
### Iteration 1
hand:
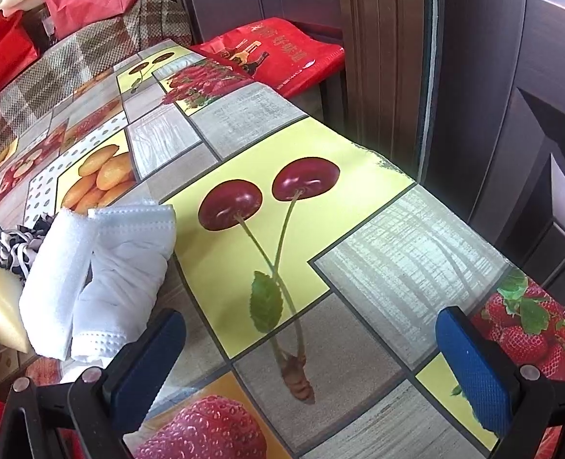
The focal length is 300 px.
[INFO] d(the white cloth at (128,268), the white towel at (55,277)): 1.6 inches.
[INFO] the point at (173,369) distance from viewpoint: 4.7 inches.

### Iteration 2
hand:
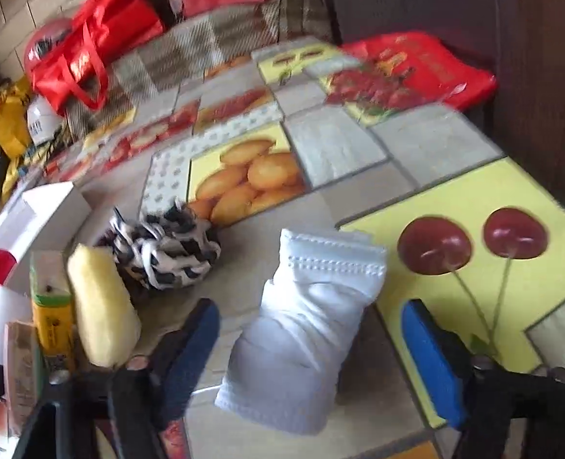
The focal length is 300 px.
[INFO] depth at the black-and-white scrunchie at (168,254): 5.8 inches.
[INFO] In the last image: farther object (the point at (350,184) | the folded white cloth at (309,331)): The point at (350,184).
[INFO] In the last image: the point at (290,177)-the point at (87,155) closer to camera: The point at (290,177).

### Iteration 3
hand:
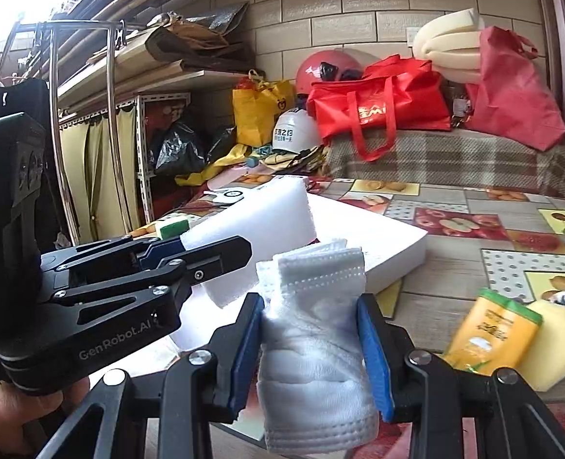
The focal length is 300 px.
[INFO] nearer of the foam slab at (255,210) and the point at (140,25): The foam slab at (255,210).
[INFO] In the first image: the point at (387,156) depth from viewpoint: 13.9 inches.

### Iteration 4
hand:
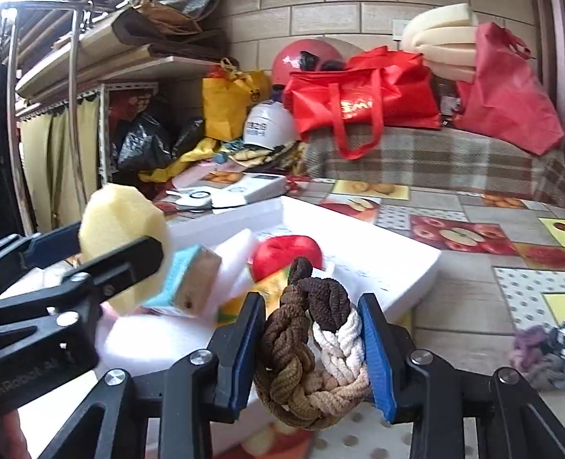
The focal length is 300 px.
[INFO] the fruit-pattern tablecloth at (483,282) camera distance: 10.7 inches.
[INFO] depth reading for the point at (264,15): 38.8 inches.
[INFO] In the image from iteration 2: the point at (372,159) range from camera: 7.8 inches.
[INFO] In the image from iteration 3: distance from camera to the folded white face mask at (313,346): 3.9 inches.

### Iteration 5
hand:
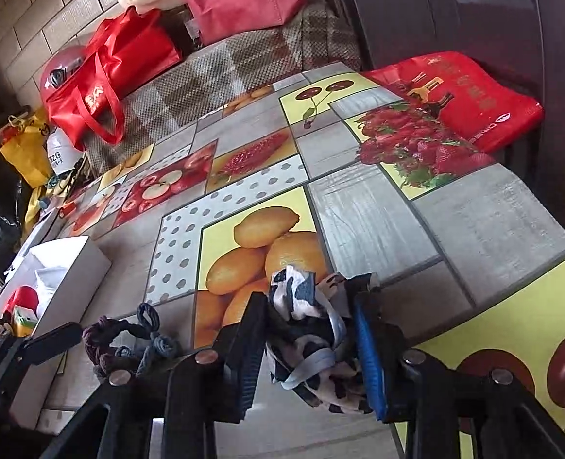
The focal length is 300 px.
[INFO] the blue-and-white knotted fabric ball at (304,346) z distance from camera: 4.0 inches.
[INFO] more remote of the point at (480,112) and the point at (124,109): The point at (124,109).
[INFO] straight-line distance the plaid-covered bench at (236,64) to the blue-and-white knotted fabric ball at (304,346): 24.4 inches.
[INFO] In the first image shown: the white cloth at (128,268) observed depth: 4.9 inches.
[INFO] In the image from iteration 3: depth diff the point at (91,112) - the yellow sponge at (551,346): 42.3 inches.
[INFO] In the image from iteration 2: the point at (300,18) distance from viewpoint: 21.6 inches.
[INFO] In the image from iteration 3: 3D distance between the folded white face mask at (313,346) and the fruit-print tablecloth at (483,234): 16.3 inches.
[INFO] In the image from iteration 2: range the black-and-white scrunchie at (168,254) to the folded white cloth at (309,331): 3.4 inches.
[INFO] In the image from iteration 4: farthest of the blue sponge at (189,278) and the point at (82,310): The blue sponge at (189,278).
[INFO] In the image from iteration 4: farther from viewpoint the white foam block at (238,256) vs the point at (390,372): The white foam block at (238,256).
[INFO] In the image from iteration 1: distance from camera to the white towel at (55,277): 3.5 inches.
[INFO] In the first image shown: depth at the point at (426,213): 5.3 inches.
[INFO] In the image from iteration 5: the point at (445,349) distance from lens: 4.3 inches.
